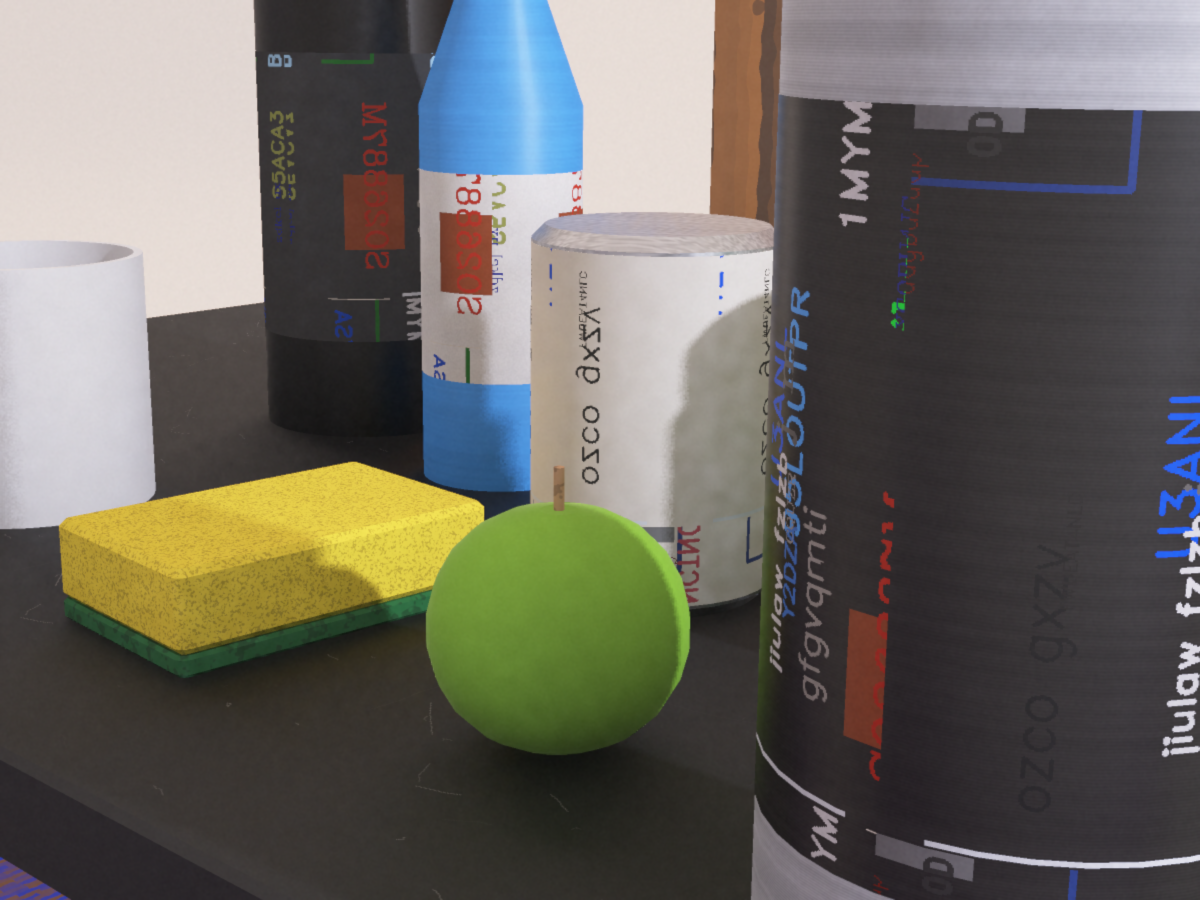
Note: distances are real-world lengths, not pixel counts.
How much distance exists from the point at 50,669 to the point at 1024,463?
30.2 centimetres

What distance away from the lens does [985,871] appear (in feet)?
0.797

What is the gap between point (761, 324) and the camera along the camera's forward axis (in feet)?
1.573

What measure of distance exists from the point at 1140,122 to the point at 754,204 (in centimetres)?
115.9

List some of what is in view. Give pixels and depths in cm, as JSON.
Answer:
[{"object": "mug", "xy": [72, 381], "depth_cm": 56.8}, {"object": "can", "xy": [658, 383], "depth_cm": 46.9}]

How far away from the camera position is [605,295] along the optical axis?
467 millimetres

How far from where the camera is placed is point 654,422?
47.2 centimetres

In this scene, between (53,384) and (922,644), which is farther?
(53,384)

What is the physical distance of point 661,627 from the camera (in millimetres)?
379

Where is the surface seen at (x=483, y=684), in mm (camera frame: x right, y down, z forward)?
(-26, 52, 375)

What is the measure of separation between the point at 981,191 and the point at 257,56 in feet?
1.720

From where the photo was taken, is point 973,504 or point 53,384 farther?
point 53,384

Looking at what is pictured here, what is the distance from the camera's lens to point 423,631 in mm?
478

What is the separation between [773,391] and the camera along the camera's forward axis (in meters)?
0.265

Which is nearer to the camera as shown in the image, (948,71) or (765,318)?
(948,71)

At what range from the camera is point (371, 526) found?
1.560 ft

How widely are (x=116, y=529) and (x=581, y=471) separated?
0.130 m

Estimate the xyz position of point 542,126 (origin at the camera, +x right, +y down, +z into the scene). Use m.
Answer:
(-0.020, -0.114, 0.597)
